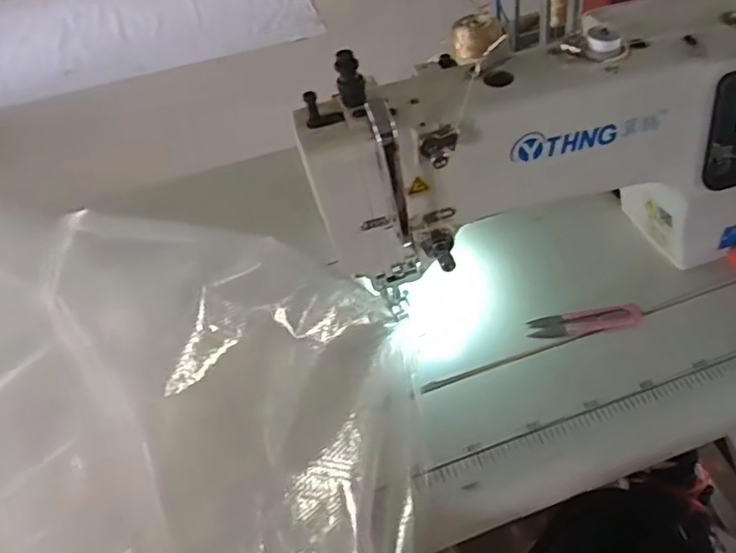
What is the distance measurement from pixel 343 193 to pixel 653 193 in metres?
0.291

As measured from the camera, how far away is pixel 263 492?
42.8 centimetres

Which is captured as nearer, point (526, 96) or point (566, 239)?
point (526, 96)

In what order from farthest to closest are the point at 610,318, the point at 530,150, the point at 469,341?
the point at 469,341, the point at 610,318, the point at 530,150

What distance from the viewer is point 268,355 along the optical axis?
47.9 centimetres

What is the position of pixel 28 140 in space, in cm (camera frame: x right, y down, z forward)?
(-116.5, -49.0, 222.1)

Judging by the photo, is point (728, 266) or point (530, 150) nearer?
point (530, 150)

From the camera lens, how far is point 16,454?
42.2 centimetres

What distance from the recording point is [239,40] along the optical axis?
2.587 meters

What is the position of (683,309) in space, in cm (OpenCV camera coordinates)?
(32.0, 3.2, 56.5)

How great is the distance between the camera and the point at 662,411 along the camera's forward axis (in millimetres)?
464

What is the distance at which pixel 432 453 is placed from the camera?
0.473 meters

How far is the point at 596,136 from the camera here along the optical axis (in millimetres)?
408

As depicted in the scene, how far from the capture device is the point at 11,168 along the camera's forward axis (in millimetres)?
2239

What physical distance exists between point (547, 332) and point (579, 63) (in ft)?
0.769

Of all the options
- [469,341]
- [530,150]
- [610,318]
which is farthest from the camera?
[469,341]

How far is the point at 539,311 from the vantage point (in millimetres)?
645

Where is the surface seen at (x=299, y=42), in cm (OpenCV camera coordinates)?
(-25.4, -94.2, 234.3)

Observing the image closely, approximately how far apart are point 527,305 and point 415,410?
0.216 meters

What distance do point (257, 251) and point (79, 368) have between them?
0.478 ft

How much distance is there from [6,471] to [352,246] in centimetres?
25.6

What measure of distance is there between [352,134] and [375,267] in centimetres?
12.7

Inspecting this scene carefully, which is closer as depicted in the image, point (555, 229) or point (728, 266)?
point (728, 266)
